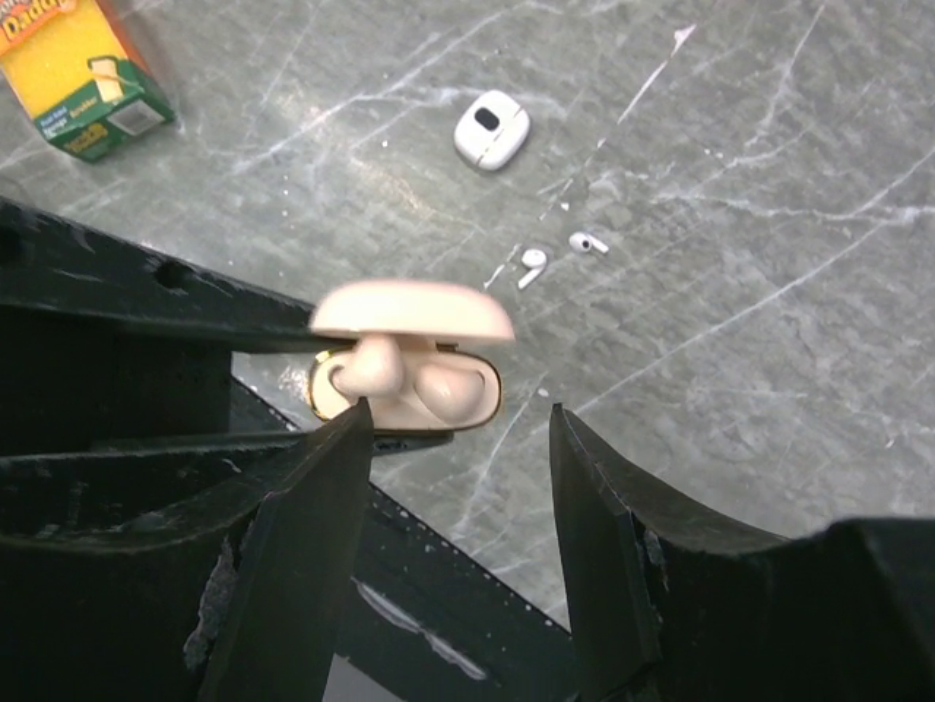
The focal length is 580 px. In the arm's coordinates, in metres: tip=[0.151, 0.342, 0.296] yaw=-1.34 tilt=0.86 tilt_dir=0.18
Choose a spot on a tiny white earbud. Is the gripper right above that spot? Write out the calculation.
Tiny white earbud: pixel (374, 372)
Where the gripper would land: (457, 416)
Error right in the image ≈ -0.020 m
Error up in the image ≈ 0.012 m
Image right, in the arm's axes = (cos(yaw), sin(yaw)) = (cos(-1.34), sin(-1.34)) = (0.229, -0.973)
Image up, in the arm's axes = (-sin(yaw), cos(yaw)) = (0.973, 0.229)
Move = error right × image right + error up × image up = -0.020 × (0.229, -0.973) + 0.012 × (0.973, 0.229) = (0.007, 0.022) m
New position = tip + move = (0.151, 0.342) + (0.007, 0.022) = (0.158, 0.364) m
Distance to move = √(0.007² + 0.022²) = 0.023 m
Lined up (within 0.02 m)? 0.023 ≥ 0.02, so no
